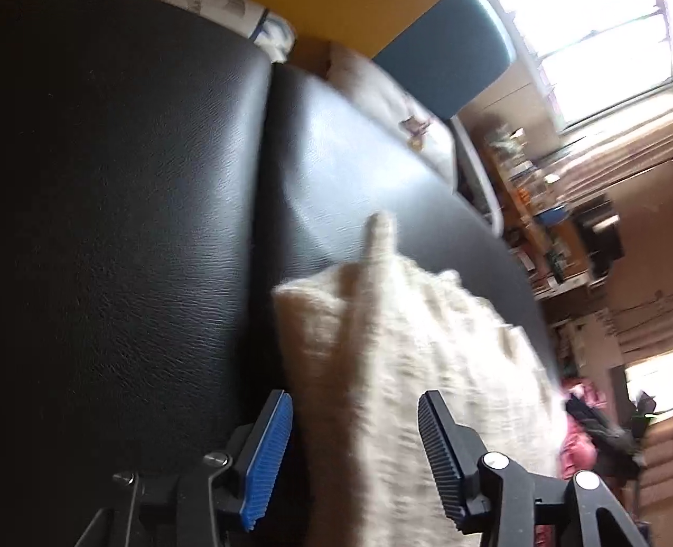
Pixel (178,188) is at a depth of 17 centimeters.
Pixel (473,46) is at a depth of 75 centimeters.
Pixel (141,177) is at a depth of 15 centimeters.
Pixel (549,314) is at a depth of 250 centimeters.
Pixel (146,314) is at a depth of 13 centimeters.
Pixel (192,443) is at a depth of 12 centimeters.
